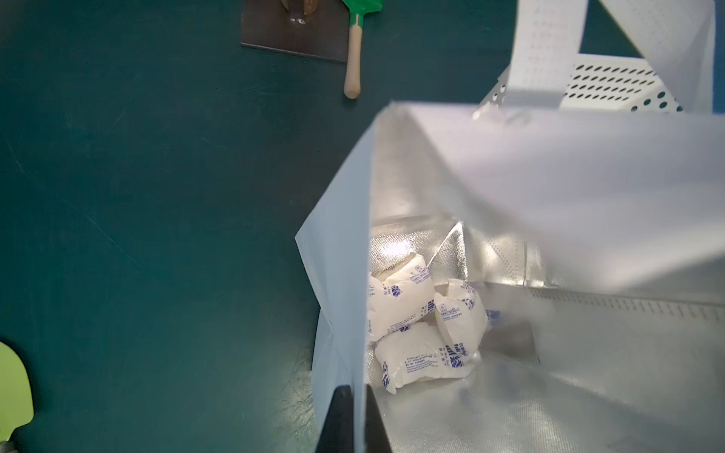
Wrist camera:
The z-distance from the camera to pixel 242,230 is 0.30 meters.
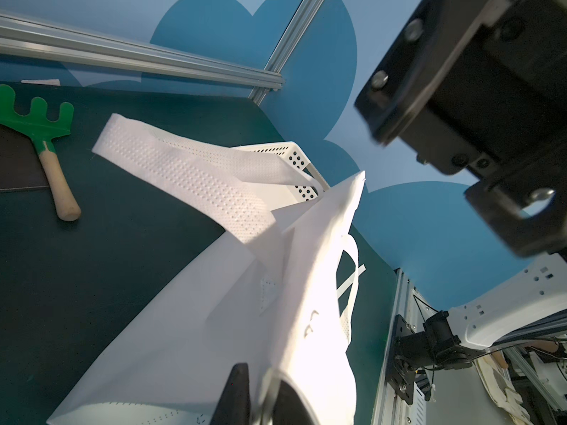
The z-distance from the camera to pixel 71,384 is 0.19 meters.
